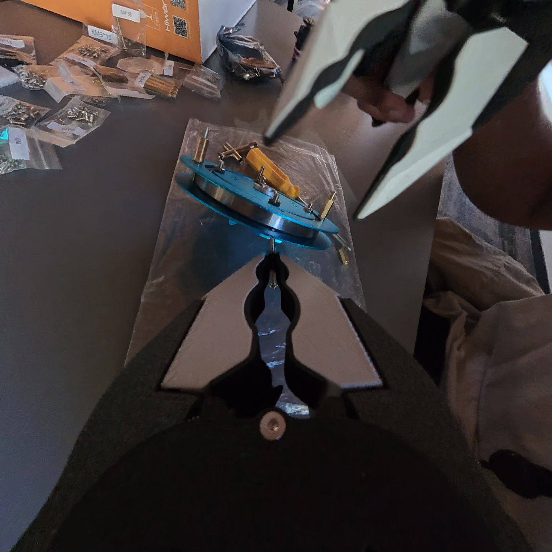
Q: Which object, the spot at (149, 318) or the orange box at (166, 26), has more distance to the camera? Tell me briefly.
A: The orange box at (166, 26) is the more distant one.
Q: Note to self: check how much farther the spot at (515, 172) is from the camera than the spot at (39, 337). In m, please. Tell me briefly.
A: Around 0.115 m, I think.
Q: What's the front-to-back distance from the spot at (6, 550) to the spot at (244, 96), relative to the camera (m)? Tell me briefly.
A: About 0.199 m.
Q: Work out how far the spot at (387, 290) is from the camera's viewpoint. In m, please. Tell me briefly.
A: The camera is 0.217 m from the spot at (387, 290).
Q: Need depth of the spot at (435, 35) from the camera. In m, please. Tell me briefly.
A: 0.127 m.
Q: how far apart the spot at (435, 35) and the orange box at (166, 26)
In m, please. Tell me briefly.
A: Around 0.313 m, point to point.
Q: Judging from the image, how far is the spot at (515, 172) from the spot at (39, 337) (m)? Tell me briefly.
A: Approximately 0.450 m.
